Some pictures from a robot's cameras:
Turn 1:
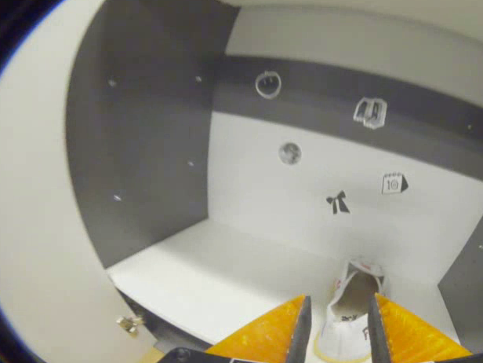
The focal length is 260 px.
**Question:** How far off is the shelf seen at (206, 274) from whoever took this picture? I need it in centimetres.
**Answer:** around 36.1cm

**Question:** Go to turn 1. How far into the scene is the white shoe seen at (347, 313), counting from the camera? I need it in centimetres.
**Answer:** around 20.1cm

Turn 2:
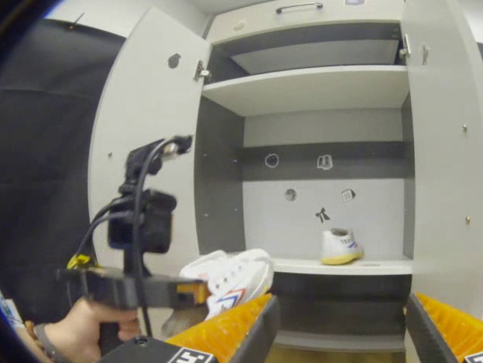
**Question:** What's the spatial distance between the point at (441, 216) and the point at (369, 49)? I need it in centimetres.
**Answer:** around 59.4cm

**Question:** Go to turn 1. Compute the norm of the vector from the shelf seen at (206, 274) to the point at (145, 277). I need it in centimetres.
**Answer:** around 9.9cm

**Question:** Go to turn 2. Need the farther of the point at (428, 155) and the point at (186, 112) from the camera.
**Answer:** the point at (186, 112)

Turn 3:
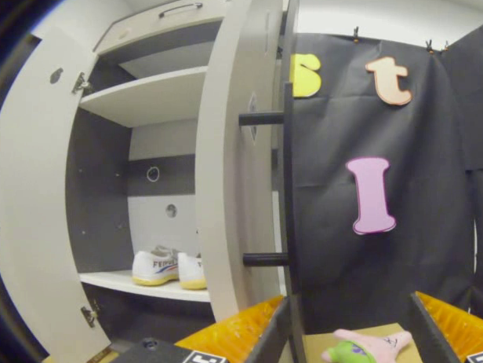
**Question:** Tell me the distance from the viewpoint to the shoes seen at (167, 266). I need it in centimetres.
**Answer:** around 50.9cm

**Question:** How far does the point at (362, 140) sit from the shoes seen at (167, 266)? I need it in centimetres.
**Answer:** around 84.0cm

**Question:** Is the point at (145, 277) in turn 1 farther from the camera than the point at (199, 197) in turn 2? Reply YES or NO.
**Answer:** NO

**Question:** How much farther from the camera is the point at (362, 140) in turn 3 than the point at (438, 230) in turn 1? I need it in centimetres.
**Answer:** 59.0cm

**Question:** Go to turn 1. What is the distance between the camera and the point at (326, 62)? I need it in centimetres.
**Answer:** around 32.3cm

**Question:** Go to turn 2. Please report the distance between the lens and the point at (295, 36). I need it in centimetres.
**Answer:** around 55.6cm

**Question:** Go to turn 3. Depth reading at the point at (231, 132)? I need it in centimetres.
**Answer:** around 13.9cm

